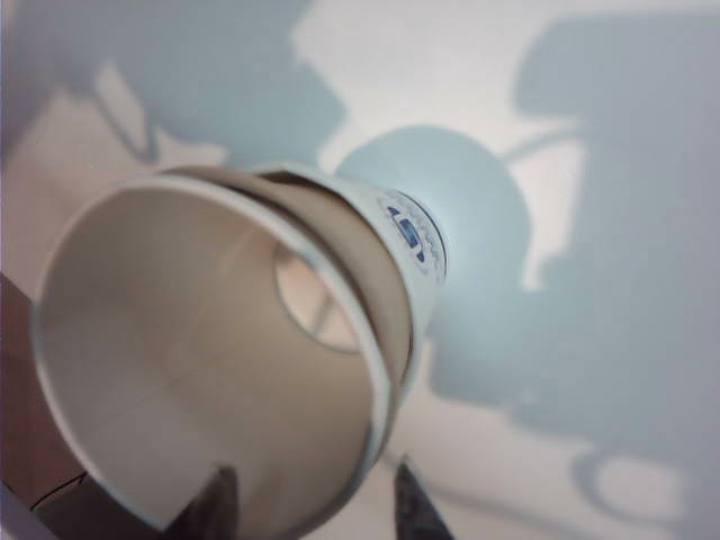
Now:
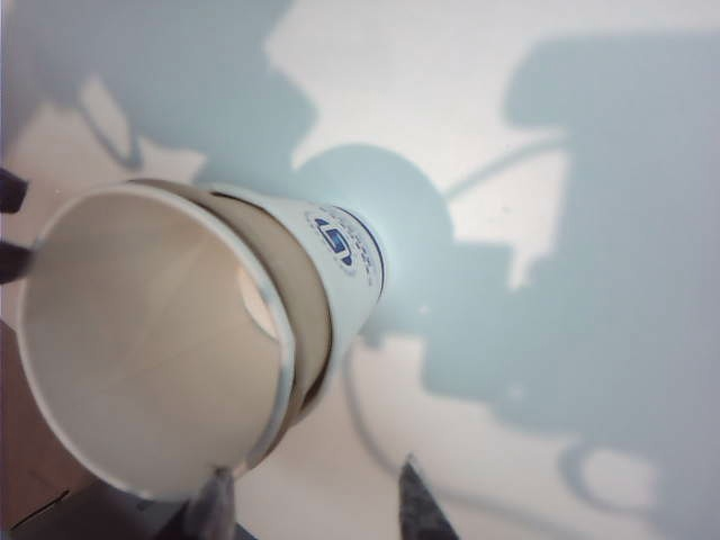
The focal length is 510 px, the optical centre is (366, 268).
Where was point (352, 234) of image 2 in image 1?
[421, 225]
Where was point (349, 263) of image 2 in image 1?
[422, 260]
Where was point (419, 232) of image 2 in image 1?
[482, 221]
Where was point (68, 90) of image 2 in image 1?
[80, 78]
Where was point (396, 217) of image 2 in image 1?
[455, 205]
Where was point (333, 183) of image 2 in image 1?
[381, 169]
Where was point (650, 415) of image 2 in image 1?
out of view
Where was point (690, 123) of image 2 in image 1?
out of view
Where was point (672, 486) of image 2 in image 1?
out of view
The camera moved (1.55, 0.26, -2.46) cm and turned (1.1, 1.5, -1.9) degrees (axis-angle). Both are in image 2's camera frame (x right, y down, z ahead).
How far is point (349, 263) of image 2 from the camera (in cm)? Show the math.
Match in image 1: (422, 260)
Lens distortion: small
With the camera's turn undone = (422, 260) rotated by (-1.1, -1.5, 1.9) degrees = (409, 271)
Disparity in x = 409 − 349 = 60 px
Pixels from centre = 409 − 366 = 43 px
Depth = (focal length × move right − pixels from centre × move ahead) / disparity = (510 × 1.55 − 43 × (-2.46)) / 60 = (790.5 − (-105.78)) / 60 = 896.28 / 60 = 14.9 cm
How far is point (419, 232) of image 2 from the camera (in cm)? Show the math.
Match in image 1: (482, 221)
Lens distortion: small
With the camera's turn undone = (482, 221) rotated by (-1.1, -1.5, 1.9) degrees = (469, 235)
Disparity in x = 469 − 419 = 50 px
Pixels from centre = 469 − 366 = 103 px
Depth = (focal length × move right − pixels from centre × move ahead) / disparity = (510 × 1.55 − 103 × (-2.46)) / 50 = (790.5 − (-253.38)) / 50 = 1043.88 / 50 = 20.9 cm
